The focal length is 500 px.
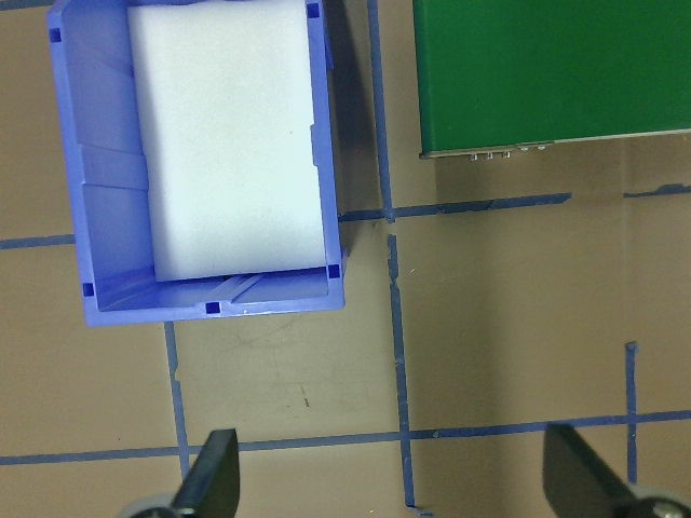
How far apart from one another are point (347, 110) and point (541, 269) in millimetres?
251

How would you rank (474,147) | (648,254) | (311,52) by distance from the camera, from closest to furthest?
(311,52) → (474,147) → (648,254)

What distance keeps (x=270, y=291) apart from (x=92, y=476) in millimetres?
333

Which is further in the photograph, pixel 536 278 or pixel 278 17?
pixel 536 278

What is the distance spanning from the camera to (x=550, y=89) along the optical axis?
0.420 meters

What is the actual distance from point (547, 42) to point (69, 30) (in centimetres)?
37.7

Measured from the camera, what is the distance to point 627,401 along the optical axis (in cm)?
51.6

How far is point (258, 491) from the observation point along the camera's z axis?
542 mm

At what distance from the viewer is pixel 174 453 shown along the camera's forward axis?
541 millimetres

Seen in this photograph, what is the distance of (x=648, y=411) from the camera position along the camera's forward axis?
51.7 cm

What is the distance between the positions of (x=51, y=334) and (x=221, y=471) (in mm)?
498

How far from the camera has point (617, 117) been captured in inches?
16.51

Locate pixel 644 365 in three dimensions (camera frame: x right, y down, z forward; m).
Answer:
(0.302, 0.108, 0.511)

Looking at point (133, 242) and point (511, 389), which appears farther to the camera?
point (511, 389)

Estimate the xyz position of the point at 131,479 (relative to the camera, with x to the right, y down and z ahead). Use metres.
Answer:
(-0.239, 0.241, 0.546)

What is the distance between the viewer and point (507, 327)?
512 millimetres

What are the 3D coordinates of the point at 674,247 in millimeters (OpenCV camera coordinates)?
(323, -12, 497)

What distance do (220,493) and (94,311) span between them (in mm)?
307

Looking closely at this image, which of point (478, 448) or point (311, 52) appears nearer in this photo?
point (311, 52)

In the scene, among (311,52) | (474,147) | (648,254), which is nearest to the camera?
(311,52)

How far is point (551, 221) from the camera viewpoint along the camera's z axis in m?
0.498

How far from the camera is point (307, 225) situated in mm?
472

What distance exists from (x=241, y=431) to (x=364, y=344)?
0.535 ft
